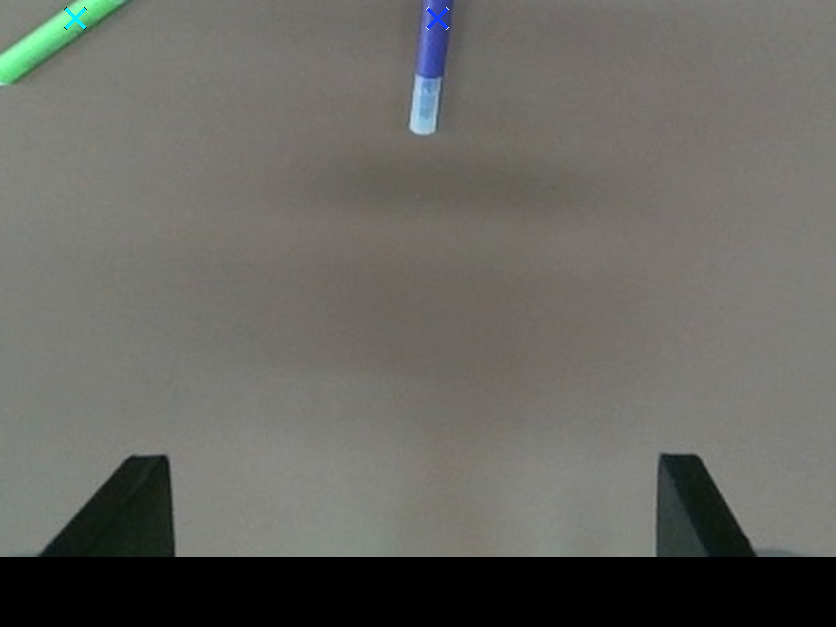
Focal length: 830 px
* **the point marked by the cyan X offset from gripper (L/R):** left by 21.7 centimetres
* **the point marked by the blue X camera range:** 46.6 centimetres
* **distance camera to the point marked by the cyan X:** 47.4 centimetres
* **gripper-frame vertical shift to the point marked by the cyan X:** up by 11.8 centimetres
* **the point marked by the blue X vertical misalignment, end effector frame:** up by 11.7 centimetres
